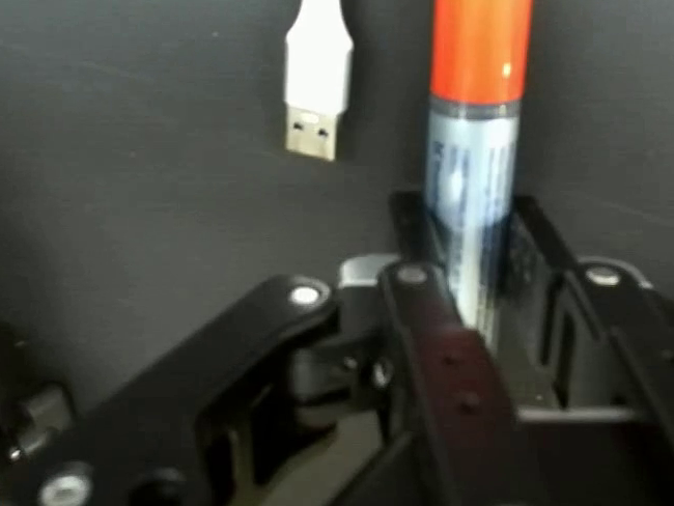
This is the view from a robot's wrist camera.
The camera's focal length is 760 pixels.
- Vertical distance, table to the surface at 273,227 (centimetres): 0
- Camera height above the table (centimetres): 16
